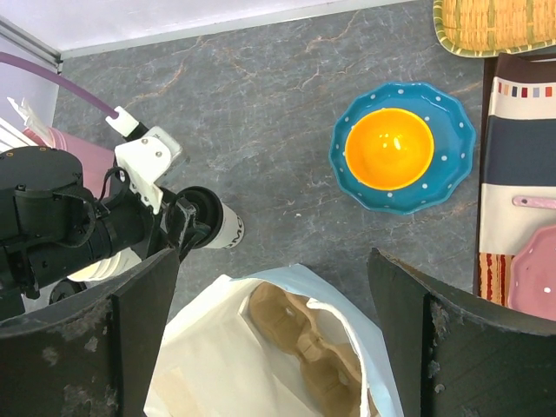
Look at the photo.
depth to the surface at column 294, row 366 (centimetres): 48.6
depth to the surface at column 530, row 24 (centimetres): 46.3
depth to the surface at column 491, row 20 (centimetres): 48.5
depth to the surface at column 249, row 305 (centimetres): 50.2
